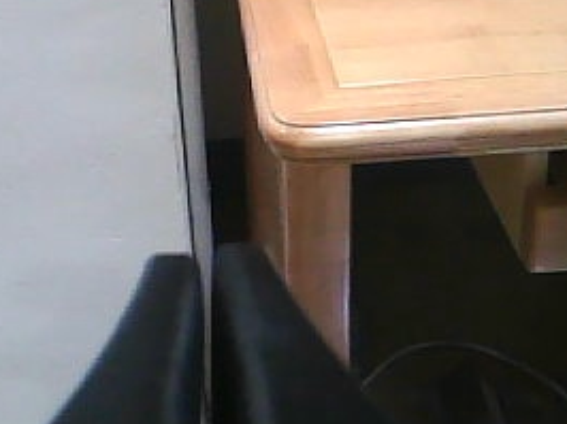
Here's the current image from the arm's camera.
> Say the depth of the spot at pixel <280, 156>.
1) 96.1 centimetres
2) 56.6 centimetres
2) 56.6 centimetres
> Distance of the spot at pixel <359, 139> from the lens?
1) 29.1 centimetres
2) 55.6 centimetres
2) 55.6 centimetres
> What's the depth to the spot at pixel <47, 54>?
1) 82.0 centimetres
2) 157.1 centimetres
1) 82.0 centimetres
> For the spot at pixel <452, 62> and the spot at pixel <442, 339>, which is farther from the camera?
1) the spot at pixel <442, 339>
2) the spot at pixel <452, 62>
1) the spot at pixel <442, 339>
